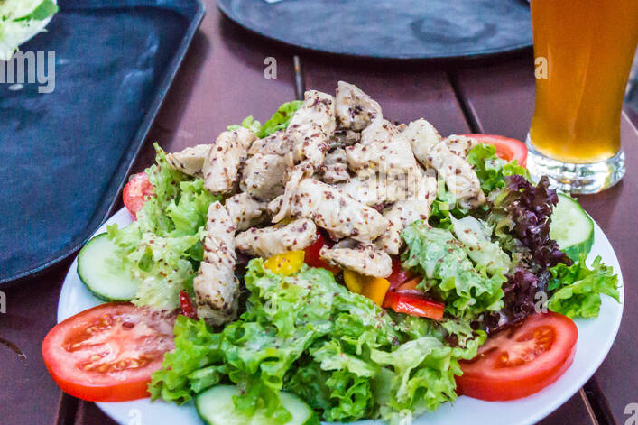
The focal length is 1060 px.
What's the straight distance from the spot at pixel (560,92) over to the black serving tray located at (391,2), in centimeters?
Straight-line distance, the spot at pixel (560,92) to the black serving tray located at (391,2): 28.5cm.
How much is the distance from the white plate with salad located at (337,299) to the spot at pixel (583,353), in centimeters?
Measured point to point, the white plate with salad located at (337,299) and the spot at pixel (583,353) are 11.6cm apart.
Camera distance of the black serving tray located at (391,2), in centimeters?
From the viewpoint of this photo, the black serving tray located at (391,2) is 91.6cm away.
